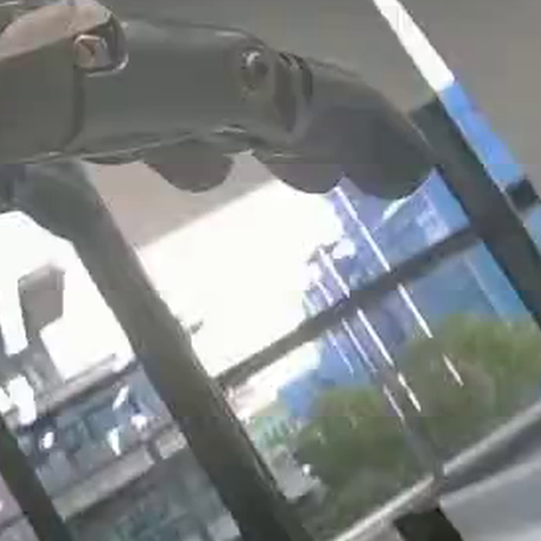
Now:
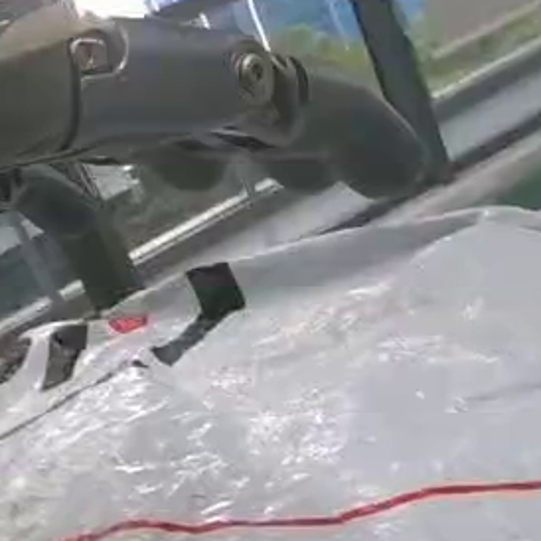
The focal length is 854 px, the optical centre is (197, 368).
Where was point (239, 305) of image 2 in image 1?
out of view
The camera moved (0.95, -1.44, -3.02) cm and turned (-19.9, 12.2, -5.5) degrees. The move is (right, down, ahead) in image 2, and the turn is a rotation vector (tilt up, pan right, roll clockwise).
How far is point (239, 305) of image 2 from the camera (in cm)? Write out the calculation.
Same point in image 1: out of view, so can't triangulate
Depth by eye: about 37.7 cm
